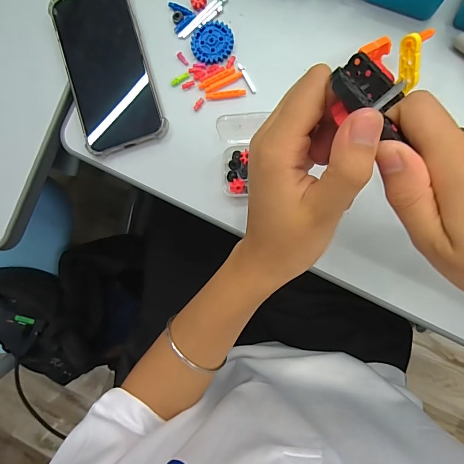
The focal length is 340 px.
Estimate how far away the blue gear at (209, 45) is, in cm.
32.0
